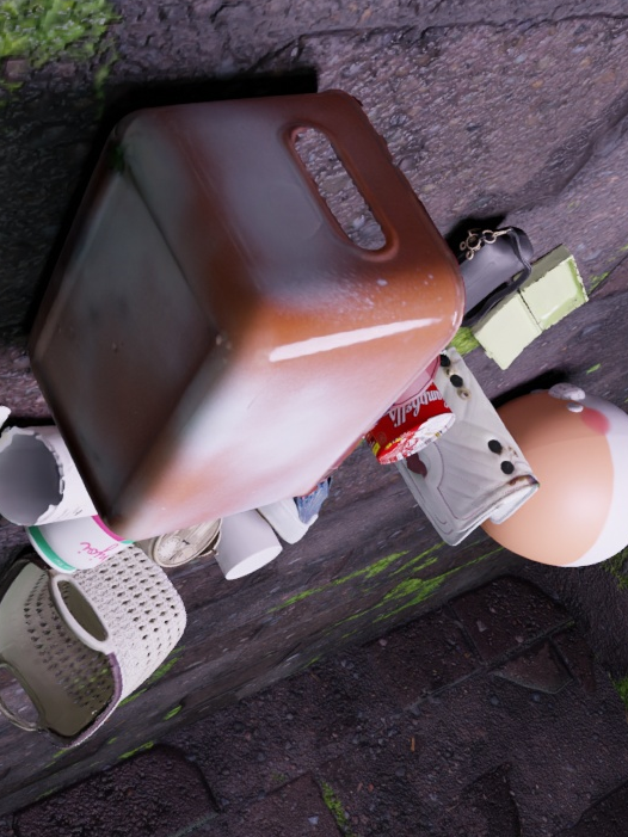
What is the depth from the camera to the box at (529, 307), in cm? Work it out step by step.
Edges: (478, 343), (576, 261)
Actual size parallel to the image plane ≈ 14.3 cm
Apparent size = sqrt((576 - 478)^2 + (343 - 261)^2) = 128 px
Focal length ≈ 1100 px
Distance = focal length * actual size / apparent size = 1100 * 14.3 / 128 = 122.9 cm
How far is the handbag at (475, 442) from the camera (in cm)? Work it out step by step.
Edges: (440, 354), (531, 495)
Actual size parallel to the image plane ≈ 18.7 cm
Apparent size = sqrt((531 - 440)^2 + (495 - 354)^2) = 168 px
Distance = focal length * actual size / apparent size = 1100 * 18.7 / 168 = 122.4 cm
